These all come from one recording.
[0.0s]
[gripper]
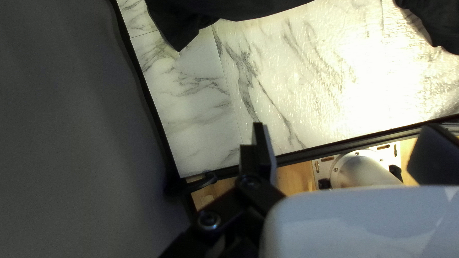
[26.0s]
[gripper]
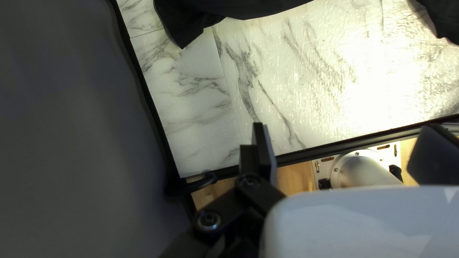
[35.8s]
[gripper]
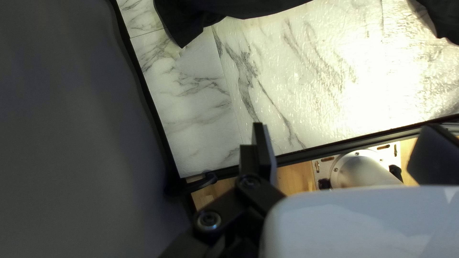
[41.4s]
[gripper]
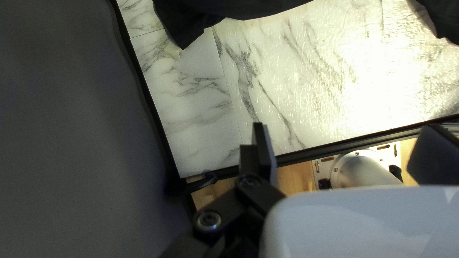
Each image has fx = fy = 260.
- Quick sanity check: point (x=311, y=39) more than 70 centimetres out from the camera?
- No
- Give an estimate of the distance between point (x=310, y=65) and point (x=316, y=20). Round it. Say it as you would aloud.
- Eight centimetres
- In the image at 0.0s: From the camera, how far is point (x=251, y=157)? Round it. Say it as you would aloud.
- Thirteen centimetres
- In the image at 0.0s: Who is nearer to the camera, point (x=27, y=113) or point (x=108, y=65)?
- Point (x=27, y=113)
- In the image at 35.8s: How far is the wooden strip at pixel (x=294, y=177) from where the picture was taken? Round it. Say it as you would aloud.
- Fifty-nine centimetres
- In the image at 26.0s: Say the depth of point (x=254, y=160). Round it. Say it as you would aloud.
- Thirteen centimetres
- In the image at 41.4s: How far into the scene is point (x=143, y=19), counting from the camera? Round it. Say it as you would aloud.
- Forty-eight centimetres
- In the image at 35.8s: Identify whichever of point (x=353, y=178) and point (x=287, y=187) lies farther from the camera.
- Point (x=287, y=187)
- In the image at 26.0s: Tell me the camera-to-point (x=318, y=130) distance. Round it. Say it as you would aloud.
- Fifty-five centimetres
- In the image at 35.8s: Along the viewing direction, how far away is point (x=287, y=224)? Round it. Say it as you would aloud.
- Seven centimetres
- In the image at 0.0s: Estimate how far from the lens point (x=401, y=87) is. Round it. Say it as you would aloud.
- Fifty-two centimetres
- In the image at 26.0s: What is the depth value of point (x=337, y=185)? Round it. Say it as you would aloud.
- Fifty-six centimetres
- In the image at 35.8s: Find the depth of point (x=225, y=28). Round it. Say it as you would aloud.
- Forty-nine centimetres
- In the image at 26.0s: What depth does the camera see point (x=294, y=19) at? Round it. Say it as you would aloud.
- Forty-eight centimetres
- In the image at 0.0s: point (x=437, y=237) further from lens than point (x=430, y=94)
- No
